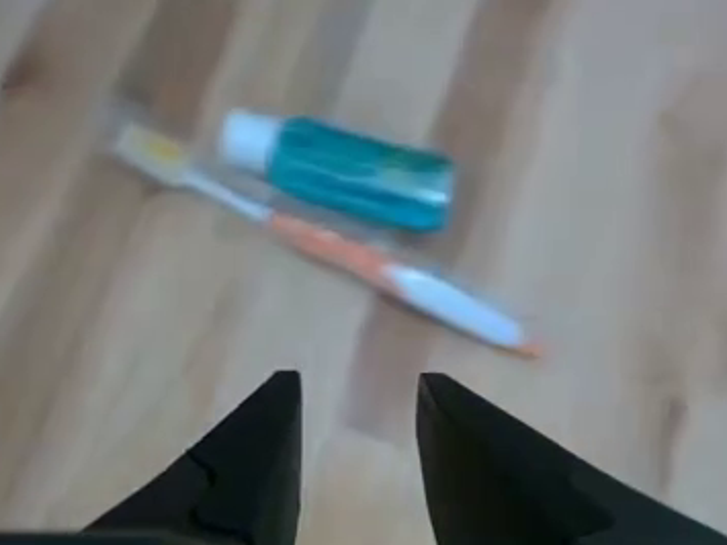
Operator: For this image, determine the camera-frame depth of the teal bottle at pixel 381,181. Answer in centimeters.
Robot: 25.5
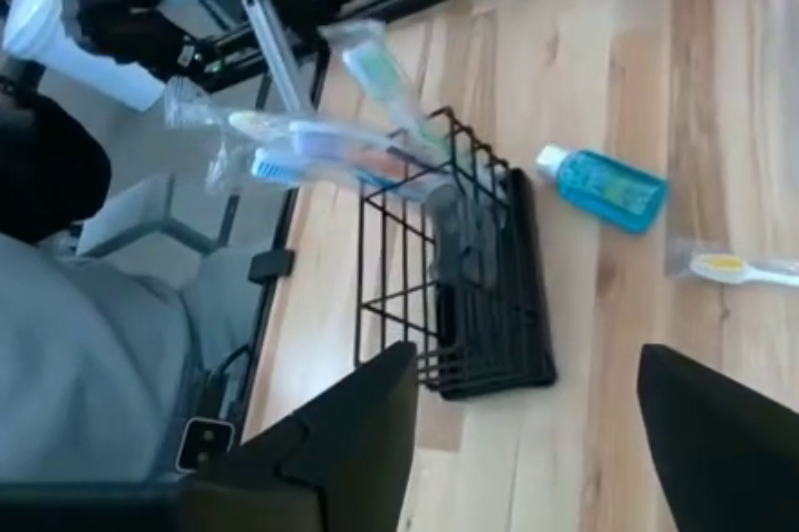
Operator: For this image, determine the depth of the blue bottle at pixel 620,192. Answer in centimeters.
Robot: 36.4
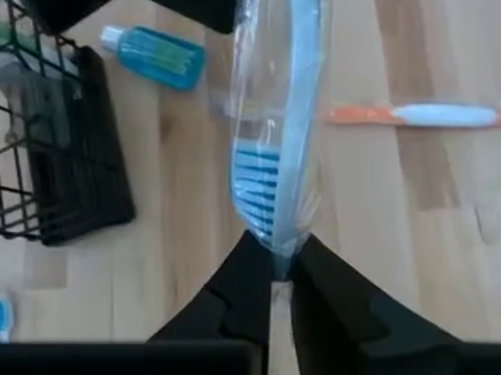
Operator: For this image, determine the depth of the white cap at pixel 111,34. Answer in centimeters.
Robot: 37.3
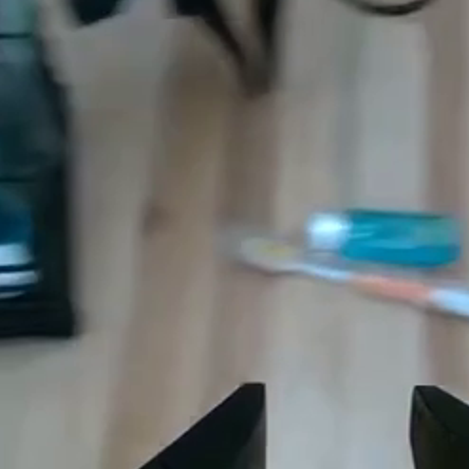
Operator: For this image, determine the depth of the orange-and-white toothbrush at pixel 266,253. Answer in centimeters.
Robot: 36.7
